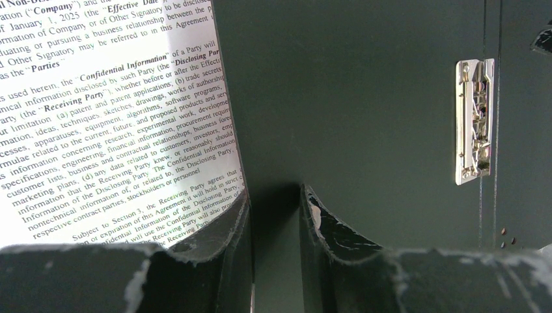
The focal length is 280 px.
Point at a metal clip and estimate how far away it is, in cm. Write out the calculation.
Position in the image: (474, 70)
Opposite edges: (474, 179), (475, 60)
Apparent size = √((475 − 474)² + (179 − 60)²) = 119 px
Physical size ≈ 9.5 cm
Distance = focal length × physical size / apparent size = 280 × 9.5 / 119 = 22.4 cm
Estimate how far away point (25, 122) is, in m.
0.12
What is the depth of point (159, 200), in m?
0.15
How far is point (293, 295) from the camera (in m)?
0.17
